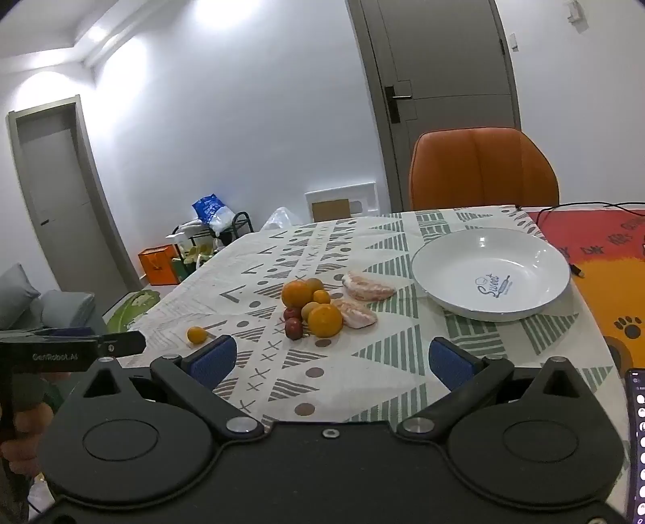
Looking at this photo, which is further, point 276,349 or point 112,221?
point 112,221

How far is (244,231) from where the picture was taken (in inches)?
83.49

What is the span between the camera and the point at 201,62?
1599 millimetres

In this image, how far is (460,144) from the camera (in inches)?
31.16

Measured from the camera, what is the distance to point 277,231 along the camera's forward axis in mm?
722

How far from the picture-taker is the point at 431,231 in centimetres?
51.9

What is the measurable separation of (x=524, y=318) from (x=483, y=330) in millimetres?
55

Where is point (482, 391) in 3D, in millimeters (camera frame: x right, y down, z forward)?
(40, 33, 67)

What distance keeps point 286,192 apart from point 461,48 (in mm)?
1464

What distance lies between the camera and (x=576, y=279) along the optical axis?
0.312 meters

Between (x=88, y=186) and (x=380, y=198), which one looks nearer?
(x=380, y=198)

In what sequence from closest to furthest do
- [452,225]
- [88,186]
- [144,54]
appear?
[452,225] → [144,54] → [88,186]

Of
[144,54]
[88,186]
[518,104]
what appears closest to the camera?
[518,104]

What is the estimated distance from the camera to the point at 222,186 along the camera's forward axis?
2.040 metres

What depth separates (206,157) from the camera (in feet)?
6.412

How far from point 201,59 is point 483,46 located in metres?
1.832

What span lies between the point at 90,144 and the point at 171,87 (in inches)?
40.72

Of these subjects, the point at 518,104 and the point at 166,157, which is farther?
the point at 166,157

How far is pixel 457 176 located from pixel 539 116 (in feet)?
3.026

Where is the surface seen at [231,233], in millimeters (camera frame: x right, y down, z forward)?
(-714, -236, 2074)

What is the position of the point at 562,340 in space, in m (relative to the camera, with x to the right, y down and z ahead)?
(0.238, 0.076, 0.236)

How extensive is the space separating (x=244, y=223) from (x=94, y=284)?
158.9 cm

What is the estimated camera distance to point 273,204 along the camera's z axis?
6.628 feet
